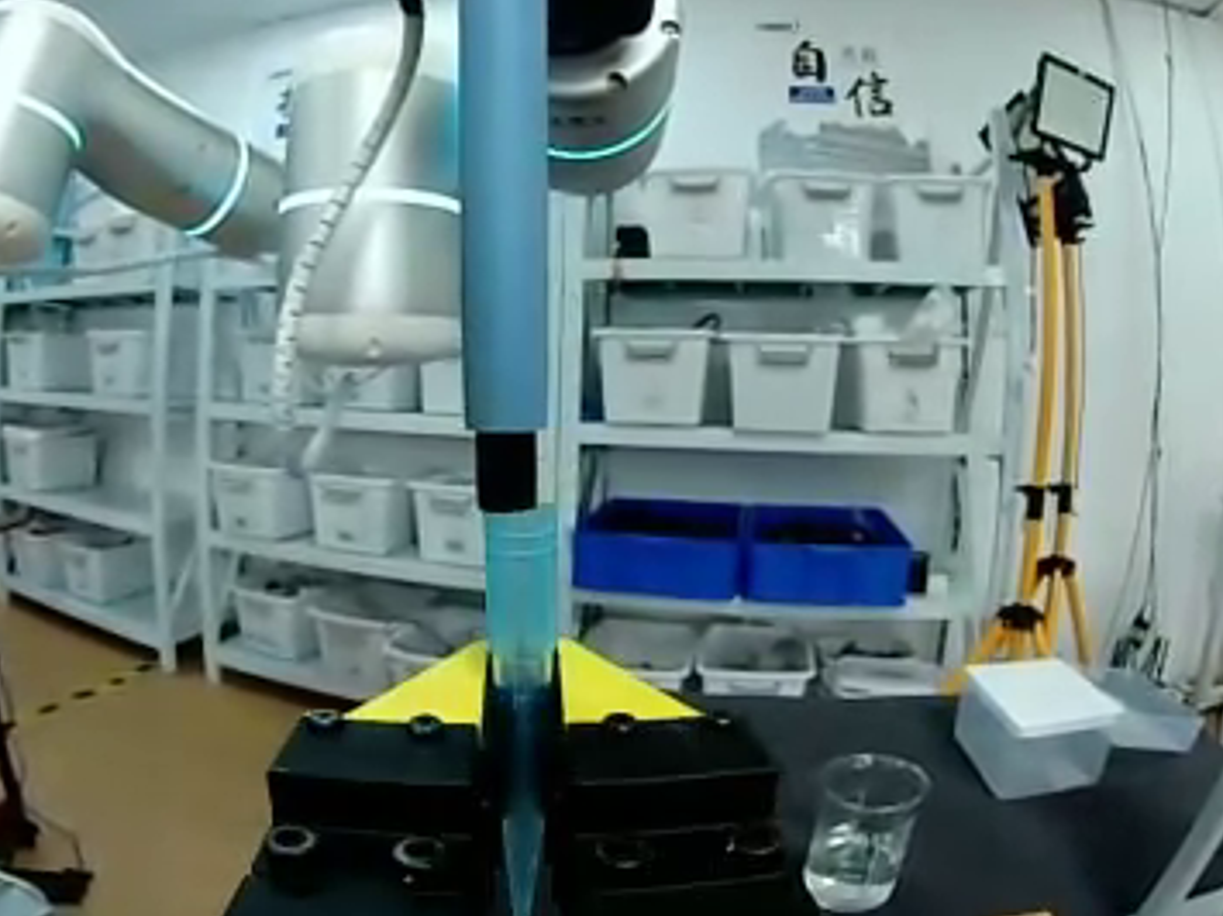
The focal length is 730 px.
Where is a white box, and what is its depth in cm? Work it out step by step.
Position in the image: (645, 363)
Endpoints: (604, 377), (704, 377)
Apparent size = 704 - 604 = 100 px
Actual size: about 24.4 cm
Distance from the camera = focal length * actual size / apparent size = 730 * 24.4 / 100 = 178.1 cm
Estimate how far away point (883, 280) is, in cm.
161.8
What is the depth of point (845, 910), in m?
0.304
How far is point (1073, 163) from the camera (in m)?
1.399
